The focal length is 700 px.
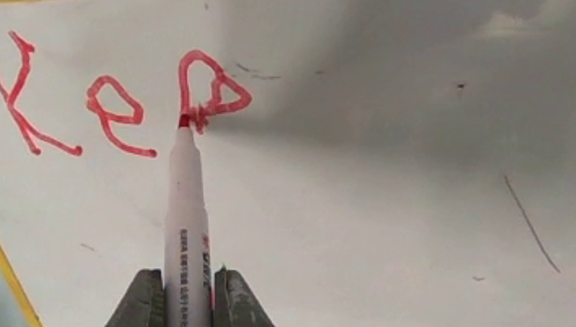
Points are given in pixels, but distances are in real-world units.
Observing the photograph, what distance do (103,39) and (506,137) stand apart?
0.322ft

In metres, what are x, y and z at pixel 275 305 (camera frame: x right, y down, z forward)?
(-0.004, 0.045, 0.219)

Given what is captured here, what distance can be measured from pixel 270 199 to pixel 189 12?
0.057 m

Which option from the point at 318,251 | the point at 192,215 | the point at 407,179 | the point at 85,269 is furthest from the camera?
the point at 85,269

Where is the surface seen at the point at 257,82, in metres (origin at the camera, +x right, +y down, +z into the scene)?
(-0.008, -0.019, 0.170)

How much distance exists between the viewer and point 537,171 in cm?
16.6

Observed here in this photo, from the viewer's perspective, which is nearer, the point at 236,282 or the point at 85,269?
the point at 236,282

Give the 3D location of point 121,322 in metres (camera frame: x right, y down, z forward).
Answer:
(-0.026, 0.025, 0.106)

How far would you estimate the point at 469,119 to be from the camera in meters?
0.163

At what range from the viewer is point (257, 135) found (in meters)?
0.180

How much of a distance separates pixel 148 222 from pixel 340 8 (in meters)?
0.093

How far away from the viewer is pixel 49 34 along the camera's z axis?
6.94 inches

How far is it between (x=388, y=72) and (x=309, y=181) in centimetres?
3.9

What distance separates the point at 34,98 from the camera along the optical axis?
0.627 feet

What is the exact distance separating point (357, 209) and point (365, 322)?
0.046 meters

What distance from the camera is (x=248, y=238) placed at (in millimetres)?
205

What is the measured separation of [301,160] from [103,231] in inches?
3.02

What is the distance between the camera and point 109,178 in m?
0.204

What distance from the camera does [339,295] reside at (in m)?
0.209

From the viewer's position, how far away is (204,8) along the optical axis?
0.161 metres

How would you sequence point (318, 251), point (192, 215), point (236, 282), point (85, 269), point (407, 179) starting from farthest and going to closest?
point (85, 269), point (318, 251), point (407, 179), point (192, 215), point (236, 282)

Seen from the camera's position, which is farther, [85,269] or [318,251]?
[85,269]

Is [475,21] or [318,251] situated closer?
[475,21]
